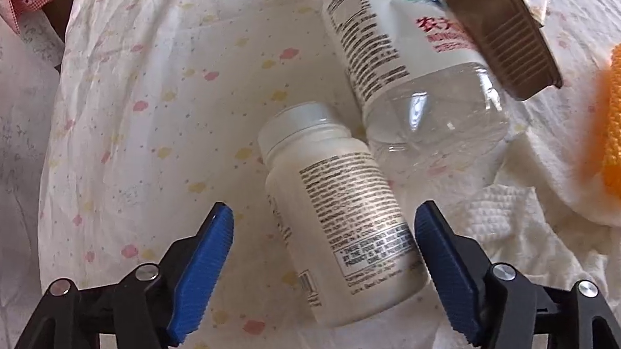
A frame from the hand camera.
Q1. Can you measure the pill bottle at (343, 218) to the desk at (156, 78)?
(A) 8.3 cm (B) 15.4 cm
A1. (B) 15.4 cm

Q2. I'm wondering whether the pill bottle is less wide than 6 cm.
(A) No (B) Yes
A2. (B) Yes

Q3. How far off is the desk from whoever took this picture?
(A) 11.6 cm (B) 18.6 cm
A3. (B) 18.6 cm

